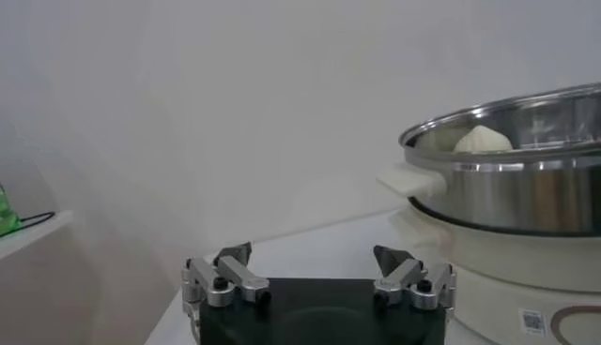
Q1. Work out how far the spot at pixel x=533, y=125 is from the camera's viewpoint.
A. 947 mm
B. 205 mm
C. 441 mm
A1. C

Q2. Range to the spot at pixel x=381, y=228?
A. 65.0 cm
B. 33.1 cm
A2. A

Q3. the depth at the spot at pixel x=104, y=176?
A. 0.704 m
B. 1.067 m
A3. A

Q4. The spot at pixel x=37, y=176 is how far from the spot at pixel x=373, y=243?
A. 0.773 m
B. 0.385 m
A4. A

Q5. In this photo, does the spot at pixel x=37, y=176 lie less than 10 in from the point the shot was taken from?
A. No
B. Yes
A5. A

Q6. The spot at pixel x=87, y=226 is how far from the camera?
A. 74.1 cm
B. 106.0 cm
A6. A

